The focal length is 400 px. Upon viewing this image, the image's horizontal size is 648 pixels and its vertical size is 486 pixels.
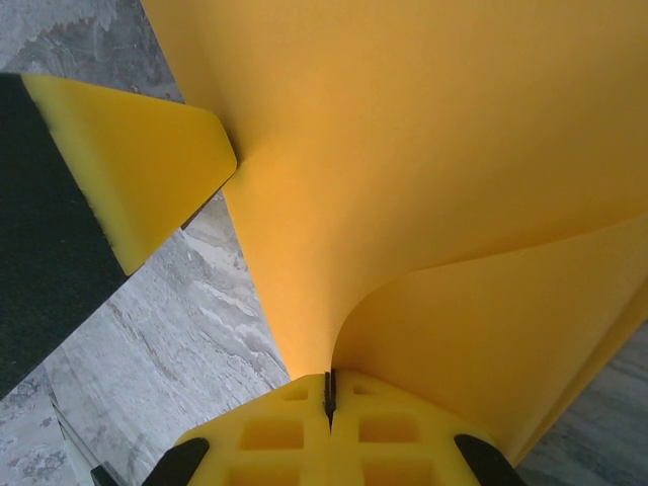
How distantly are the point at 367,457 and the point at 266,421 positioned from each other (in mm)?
21

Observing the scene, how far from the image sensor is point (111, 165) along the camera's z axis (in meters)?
0.07

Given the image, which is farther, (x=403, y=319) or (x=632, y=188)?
(x=403, y=319)

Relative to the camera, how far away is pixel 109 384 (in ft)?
0.89

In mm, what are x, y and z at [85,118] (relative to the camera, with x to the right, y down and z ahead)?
(-40, -21, 65)

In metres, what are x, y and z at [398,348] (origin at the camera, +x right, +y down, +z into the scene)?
(0.014, 0.021, 0.077)

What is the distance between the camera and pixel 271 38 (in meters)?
0.08

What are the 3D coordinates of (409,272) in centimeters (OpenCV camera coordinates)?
(1.5, 0.5, 7.2)

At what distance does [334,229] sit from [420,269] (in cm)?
2.0

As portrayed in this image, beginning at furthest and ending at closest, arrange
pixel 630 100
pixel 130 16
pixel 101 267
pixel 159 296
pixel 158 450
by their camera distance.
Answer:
1. pixel 158 450
2. pixel 159 296
3. pixel 130 16
4. pixel 101 267
5. pixel 630 100

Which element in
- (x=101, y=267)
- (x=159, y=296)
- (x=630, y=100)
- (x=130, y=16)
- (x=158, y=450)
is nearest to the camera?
(x=630, y=100)

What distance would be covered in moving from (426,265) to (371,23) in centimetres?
4.1

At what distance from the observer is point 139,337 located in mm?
195

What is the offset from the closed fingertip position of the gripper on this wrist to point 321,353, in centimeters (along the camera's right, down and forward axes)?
(-0.2, -0.9, 0.3)

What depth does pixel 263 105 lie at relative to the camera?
85 mm

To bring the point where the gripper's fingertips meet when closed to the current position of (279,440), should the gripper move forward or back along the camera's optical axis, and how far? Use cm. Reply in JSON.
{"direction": "back", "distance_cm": 2.1}

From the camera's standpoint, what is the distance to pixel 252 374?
0.12 meters

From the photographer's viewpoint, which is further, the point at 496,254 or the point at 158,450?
the point at 158,450

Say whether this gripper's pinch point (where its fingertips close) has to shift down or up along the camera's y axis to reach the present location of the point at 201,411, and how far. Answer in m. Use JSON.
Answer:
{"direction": "down", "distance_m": 0.035}

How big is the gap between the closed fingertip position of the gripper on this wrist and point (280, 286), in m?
0.03

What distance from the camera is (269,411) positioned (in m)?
0.07

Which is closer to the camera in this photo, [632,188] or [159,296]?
[632,188]

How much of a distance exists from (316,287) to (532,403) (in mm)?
47

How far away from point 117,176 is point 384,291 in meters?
0.05

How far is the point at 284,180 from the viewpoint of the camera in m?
0.09

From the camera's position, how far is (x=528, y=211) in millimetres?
56

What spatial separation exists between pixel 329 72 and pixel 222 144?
3.2 centimetres
